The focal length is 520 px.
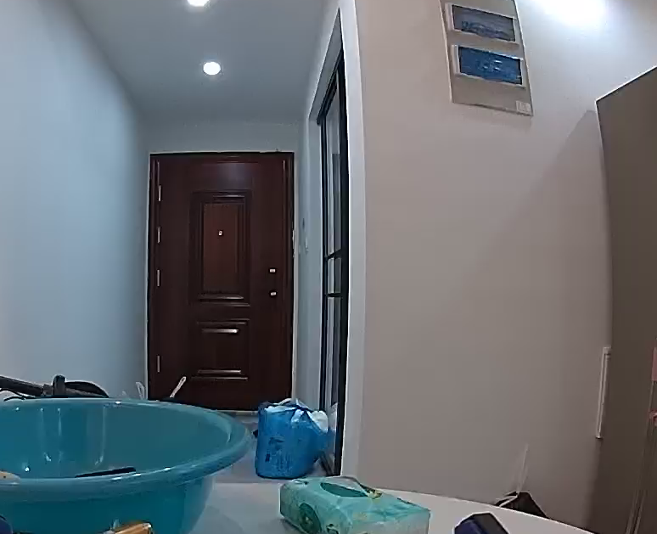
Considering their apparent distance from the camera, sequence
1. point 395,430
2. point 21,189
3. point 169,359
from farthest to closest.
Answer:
point 169,359
point 21,189
point 395,430

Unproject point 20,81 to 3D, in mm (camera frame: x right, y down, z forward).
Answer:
(-1124, -778, 1679)

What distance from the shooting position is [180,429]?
51.7 centimetres

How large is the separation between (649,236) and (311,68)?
90.60 inches

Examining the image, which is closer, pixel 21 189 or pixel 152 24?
pixel 21 189

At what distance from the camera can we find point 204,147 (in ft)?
13.608

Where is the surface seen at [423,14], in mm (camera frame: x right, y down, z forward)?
(370, -913, 1709)

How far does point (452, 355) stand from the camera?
1635mm

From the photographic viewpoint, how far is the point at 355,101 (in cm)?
176.9

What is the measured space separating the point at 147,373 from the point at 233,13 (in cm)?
283.1

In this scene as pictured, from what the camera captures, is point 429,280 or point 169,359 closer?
point 429,280

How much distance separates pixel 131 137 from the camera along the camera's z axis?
3.474 metres

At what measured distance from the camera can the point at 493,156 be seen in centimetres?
169.8

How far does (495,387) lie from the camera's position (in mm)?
1648

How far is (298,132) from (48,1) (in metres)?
2.542

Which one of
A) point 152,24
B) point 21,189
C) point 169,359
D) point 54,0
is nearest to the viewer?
point 21,189

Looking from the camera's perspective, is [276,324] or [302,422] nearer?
[302,422]

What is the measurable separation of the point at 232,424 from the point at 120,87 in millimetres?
3275

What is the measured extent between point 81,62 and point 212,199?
1913 millimetres

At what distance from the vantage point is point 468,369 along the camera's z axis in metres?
1.639

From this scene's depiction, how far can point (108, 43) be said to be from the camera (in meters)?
2.656

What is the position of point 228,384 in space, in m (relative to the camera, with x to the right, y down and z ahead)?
(-0.799, 0.941, 4.082)

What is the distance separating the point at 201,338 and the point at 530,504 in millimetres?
3073
